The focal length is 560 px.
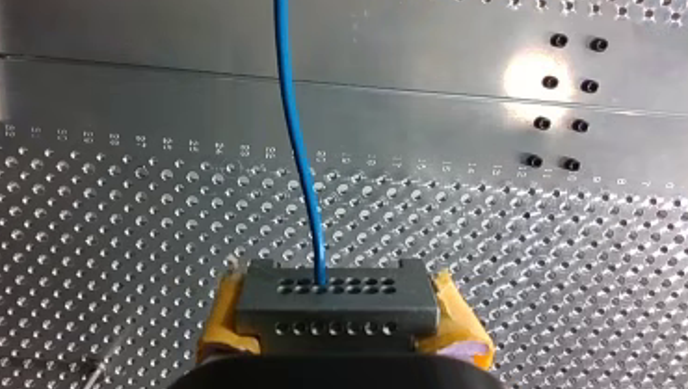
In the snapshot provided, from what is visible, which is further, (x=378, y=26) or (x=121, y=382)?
(x=121, y=382)

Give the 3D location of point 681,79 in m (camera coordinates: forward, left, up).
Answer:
(0.434, -0.254, 0.087)

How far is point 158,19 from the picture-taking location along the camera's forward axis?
16.07 inches

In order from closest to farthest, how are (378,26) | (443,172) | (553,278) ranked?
1. (378,26)
2. (443,172)
3. (553,278)

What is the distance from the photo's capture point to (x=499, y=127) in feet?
1.44

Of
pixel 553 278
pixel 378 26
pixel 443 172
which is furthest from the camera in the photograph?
pixel 553 278

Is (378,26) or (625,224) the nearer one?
(378,26)

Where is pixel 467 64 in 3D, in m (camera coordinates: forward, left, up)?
(0.425, -0.092, 0.097)

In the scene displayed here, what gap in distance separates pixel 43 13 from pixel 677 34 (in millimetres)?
463

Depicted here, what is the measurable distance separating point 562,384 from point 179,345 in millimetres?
342

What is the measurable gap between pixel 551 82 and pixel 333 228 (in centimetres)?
19.9

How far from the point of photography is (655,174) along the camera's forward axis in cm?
45.4

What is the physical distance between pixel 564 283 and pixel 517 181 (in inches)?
3.99

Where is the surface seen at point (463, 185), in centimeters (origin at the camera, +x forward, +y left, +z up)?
(45.0, -9.6, 0.7)

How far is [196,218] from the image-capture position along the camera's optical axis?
1.474 ft

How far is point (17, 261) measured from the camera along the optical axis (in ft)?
1.49

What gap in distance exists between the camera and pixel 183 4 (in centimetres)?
40.6

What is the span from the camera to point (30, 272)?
0.46m

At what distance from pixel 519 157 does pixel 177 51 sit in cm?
27.3

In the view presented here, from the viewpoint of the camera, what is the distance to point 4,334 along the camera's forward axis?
0.47m

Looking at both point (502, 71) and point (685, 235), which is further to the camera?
point (685, 235)

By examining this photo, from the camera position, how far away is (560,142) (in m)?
0.44

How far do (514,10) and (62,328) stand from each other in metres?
0.44
